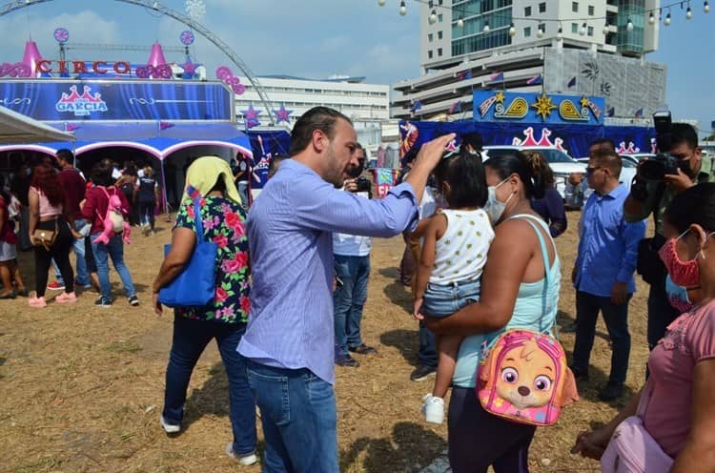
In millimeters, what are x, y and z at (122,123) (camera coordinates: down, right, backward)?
(-4358, -9066, -20391)

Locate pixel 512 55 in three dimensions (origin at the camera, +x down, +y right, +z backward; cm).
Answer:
(-2508, 2151, -7338)

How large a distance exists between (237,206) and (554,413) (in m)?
2.04

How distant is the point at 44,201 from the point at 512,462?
246 inches

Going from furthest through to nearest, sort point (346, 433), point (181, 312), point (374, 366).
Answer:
point (374, 366)
point (346, 433)
point (181, 312)

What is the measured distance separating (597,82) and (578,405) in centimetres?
7395

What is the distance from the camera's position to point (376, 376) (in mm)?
4625

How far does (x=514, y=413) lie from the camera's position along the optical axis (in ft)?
5.96

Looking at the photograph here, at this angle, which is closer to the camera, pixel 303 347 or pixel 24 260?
pixel 303 347

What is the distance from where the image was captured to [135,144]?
52.7 feet

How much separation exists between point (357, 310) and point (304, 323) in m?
3.25

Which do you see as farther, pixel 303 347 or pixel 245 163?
pixel 245 163

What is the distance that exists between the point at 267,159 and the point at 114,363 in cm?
1424

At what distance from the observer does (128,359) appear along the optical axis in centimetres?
512

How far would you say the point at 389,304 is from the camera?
270 inches

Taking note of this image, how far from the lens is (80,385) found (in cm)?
452

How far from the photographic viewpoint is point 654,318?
3.37 metres

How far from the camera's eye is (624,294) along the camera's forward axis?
3.79 m

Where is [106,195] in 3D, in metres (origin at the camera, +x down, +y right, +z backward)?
(-0.50, -3.12, -6.57)

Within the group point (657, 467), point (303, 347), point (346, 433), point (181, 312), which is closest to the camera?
point (657, 467)

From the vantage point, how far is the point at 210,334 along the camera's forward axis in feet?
10.1

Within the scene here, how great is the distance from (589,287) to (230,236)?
271 cm

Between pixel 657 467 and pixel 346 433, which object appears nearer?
pixel 657 467
